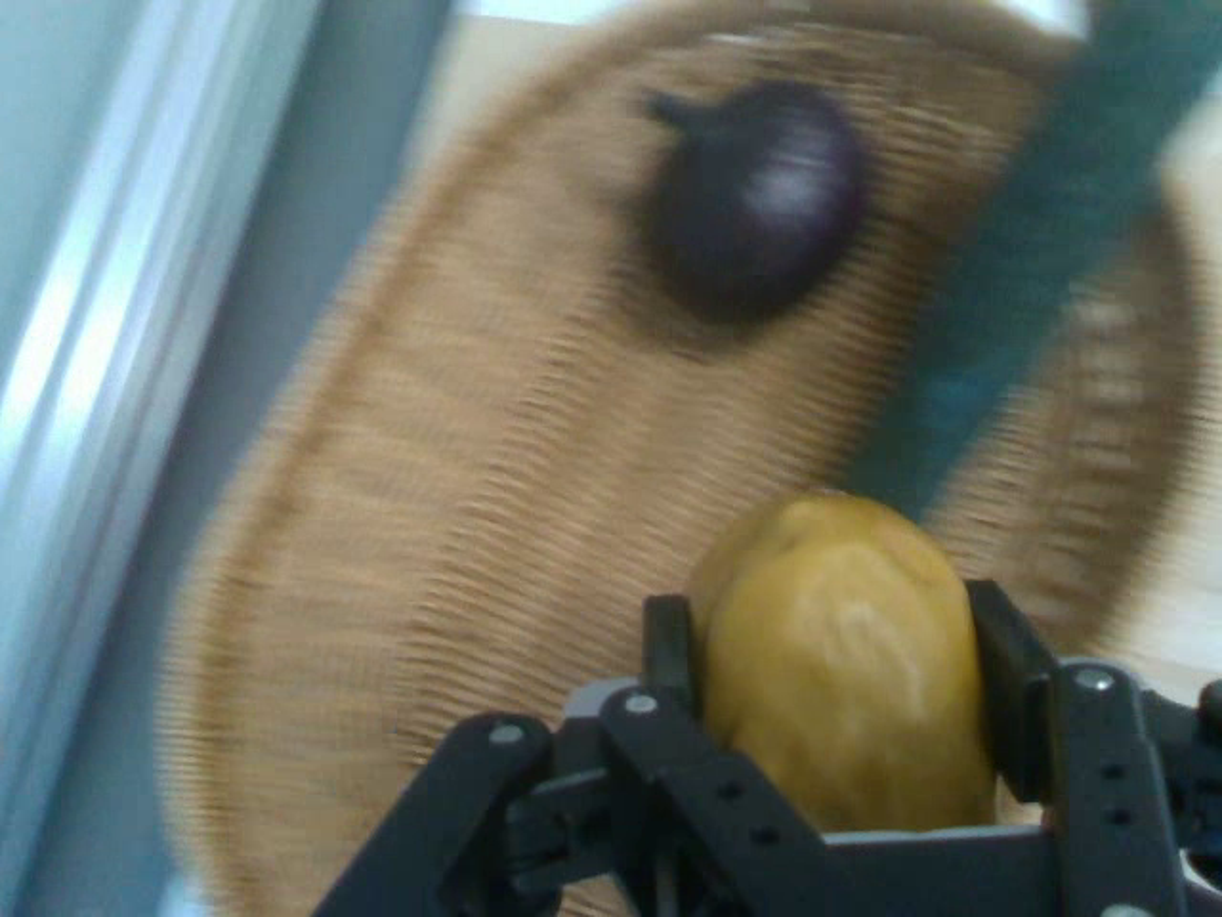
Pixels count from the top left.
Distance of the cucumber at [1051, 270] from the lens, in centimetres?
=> 30.2 centimetres
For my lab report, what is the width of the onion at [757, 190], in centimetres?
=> 6.9 centimetres
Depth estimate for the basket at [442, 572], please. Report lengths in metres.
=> 0.416 metres
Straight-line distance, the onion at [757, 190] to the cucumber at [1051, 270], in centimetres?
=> 9.4 centimetres
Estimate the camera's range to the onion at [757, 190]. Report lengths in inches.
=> 14.0 inches
